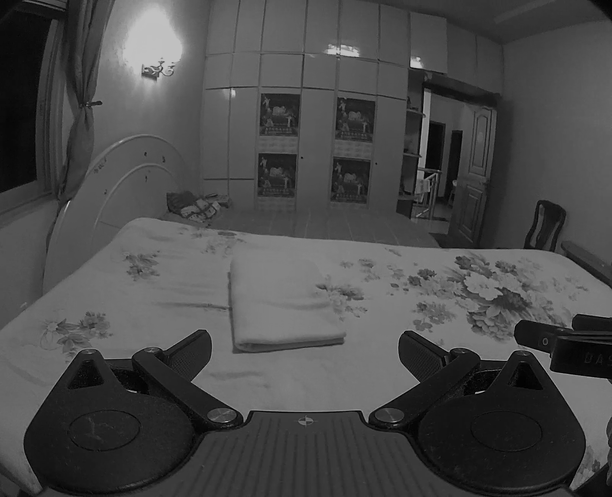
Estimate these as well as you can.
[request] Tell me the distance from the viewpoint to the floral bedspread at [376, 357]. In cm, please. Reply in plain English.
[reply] Roughly 43 centimeters.
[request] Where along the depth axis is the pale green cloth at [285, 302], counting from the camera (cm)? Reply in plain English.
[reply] The camera is 51 centimeters from the pale green cloth at [285, 302].
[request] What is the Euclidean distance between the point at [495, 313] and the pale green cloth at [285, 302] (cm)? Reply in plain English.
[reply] ~48 centimeters
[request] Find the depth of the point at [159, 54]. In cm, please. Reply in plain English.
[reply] That's 124 centimeters.
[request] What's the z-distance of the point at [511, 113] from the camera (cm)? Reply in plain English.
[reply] Its depth is about 219 centimeters.
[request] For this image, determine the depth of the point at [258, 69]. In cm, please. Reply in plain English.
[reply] About 218 centimeters from the camera.
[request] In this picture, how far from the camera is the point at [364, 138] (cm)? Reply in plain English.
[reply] Somewhere near 253 centimeters.
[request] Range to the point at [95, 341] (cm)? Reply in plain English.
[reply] About 37 centimeters from the camera.
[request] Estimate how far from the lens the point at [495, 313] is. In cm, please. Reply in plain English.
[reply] That's 55 centimeters.
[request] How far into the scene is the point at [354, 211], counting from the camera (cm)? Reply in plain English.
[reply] I'd estimate 230 centimeters.
